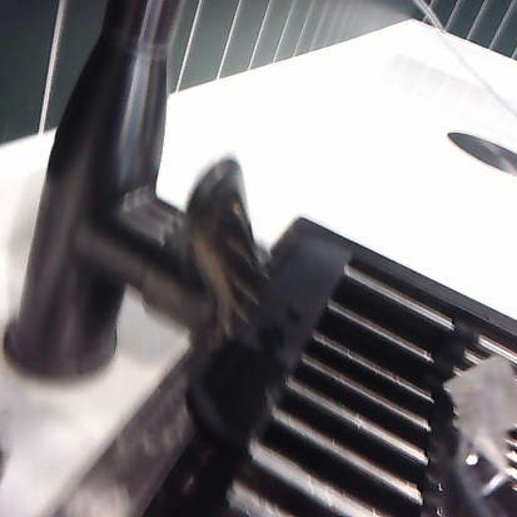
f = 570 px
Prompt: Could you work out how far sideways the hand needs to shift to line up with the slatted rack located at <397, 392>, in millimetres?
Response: 99 millimetres to the right, more or less.

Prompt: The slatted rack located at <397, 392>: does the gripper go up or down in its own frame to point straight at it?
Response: It's down.

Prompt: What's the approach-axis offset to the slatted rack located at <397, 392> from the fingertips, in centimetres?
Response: Close to 23.8 centimetres.

